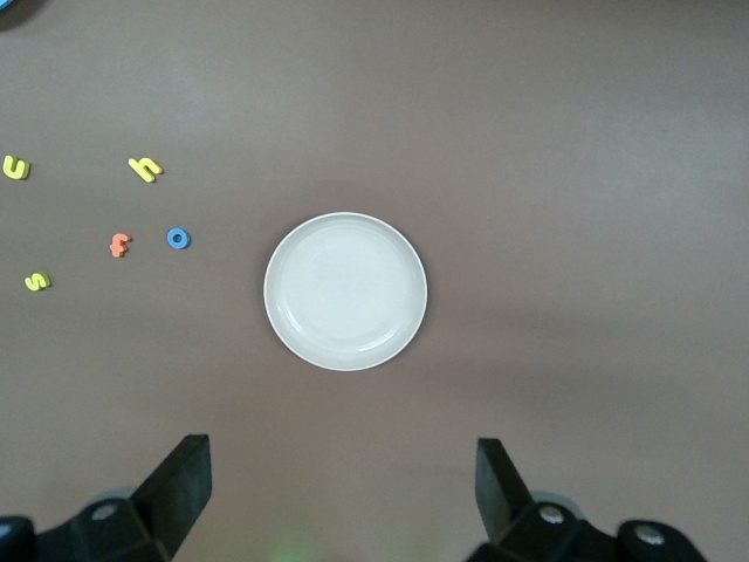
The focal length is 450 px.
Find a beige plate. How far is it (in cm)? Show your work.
Location: (344, 289)
Edge pixels: (263, 291), (427, 291)
Size in the image = 427 − 263 = 164 px
Physical size ≈ 20.0 cm
Distance from the camera = focal length × physical size ÷ size in the image = 450 × 20.0 ÷ 164 = 54.9 cm
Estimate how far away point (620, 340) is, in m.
0.59
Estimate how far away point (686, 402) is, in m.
0.60
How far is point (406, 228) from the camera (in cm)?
56.0
